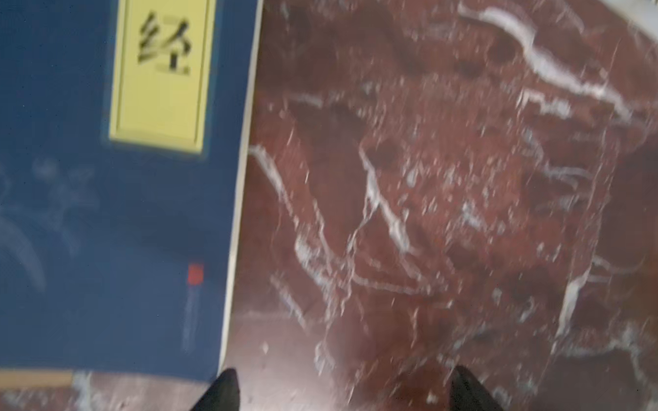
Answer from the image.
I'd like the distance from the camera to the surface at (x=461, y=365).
0.191 m

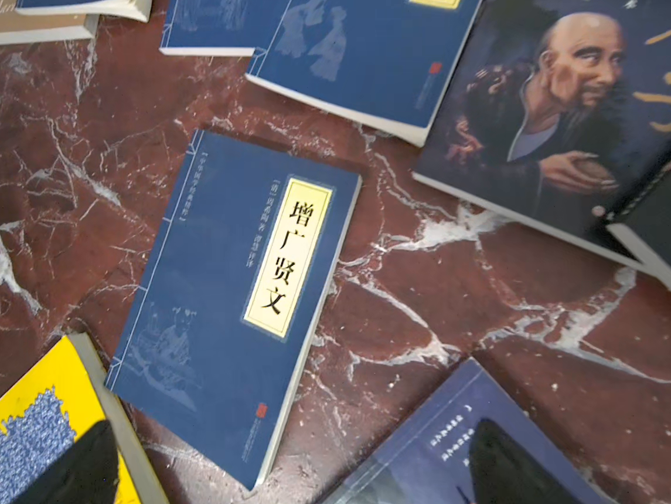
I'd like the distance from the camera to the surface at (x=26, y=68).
0.326 m

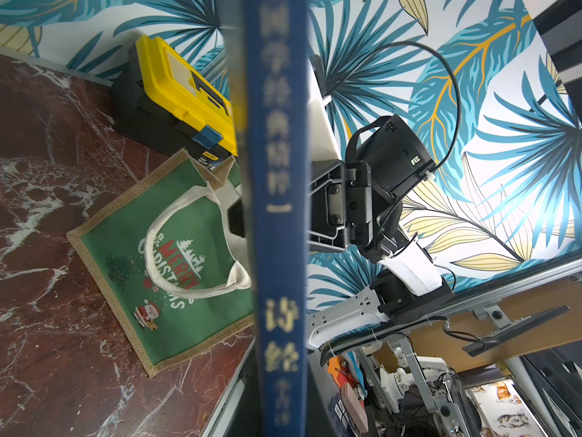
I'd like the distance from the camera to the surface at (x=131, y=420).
0.342 m

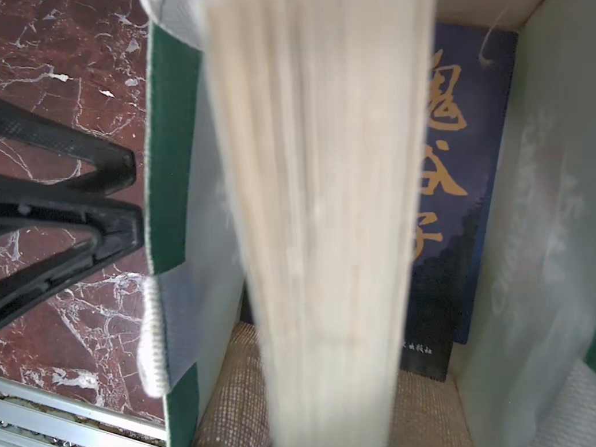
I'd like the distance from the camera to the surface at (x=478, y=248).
0.245 m

